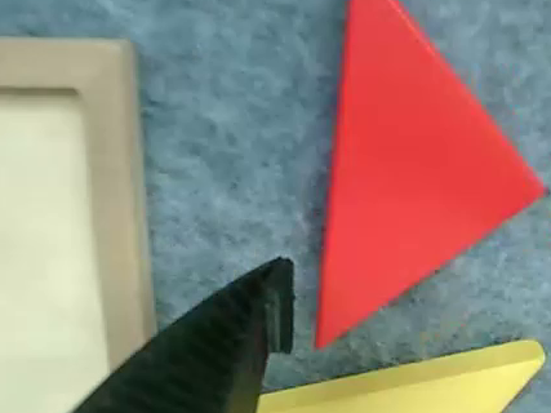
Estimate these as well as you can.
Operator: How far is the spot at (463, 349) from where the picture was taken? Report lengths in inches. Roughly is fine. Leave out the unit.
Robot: 6
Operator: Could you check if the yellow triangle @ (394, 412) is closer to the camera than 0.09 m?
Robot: no
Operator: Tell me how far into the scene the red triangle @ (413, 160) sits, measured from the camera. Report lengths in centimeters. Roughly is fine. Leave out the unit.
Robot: 13
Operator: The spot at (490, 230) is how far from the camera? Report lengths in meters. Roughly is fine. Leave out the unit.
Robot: 0.13
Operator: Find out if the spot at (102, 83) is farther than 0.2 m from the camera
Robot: no
